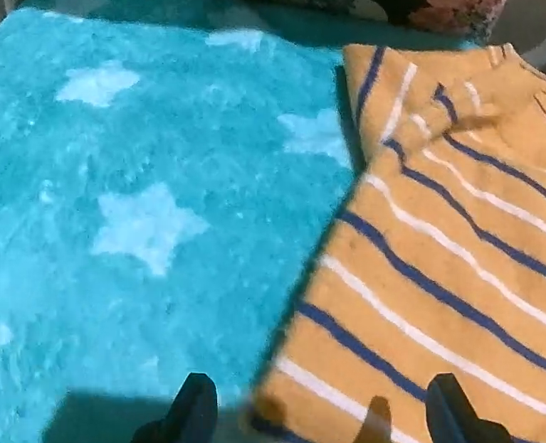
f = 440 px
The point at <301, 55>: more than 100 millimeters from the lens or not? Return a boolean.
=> true
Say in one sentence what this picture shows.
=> It shows a striped yellow garment lying on a turquoise, star-patterned fabric, seen from just above your dark gripper tips.
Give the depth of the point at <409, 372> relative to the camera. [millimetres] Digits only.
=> 151
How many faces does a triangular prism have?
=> Five faces
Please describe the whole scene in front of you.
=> A mustard-yellow garment with navy and white stripes lies on the right, with part of it folded over near the top. It rests on a fuzzy turquoise surface patterned with pale stars. Dark gripper tips show along the bottom edge, and there is some dark, patterned material at the top.
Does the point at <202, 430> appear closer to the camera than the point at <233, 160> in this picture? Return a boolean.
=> true
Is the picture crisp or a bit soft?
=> It's a bit soft, with fine details slightly blurred.
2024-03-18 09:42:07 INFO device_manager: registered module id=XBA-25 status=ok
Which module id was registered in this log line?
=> The registered module id is XBA-25.
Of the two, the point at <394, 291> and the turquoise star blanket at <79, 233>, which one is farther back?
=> turquoise star blanket at <79, 233>
